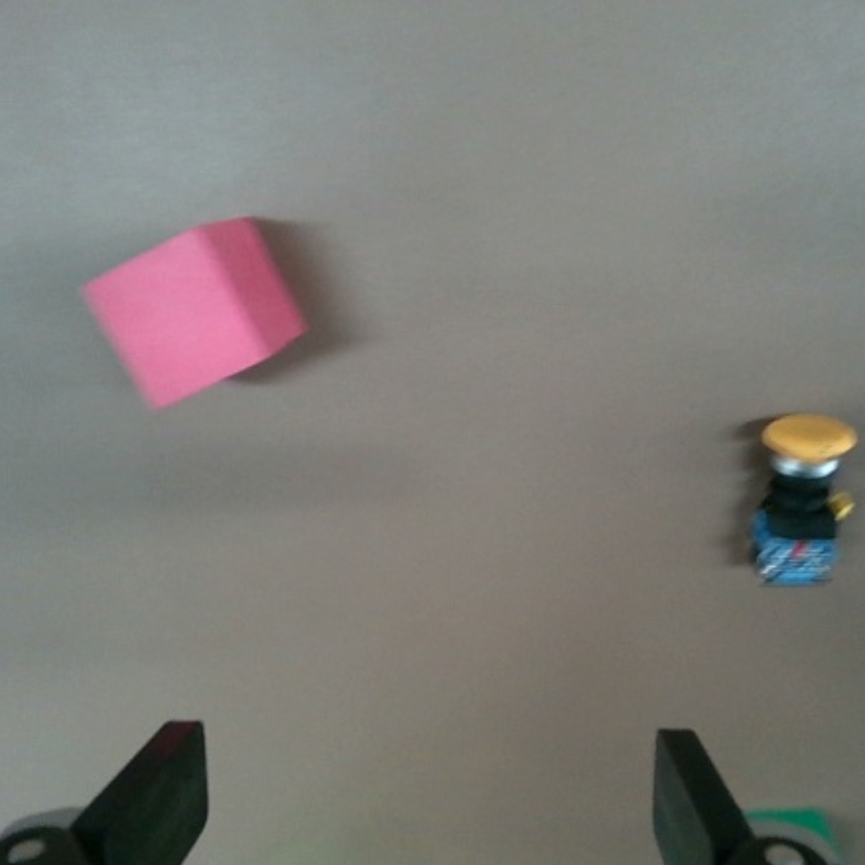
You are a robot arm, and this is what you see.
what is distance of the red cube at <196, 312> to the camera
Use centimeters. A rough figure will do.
Approx. 32 cm.
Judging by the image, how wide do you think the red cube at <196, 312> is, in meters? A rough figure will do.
Approx. 0.08 m.
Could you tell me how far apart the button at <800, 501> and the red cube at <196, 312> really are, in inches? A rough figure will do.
Approx. 11 in.
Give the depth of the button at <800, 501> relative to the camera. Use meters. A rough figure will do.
Approx. 0.36 m.
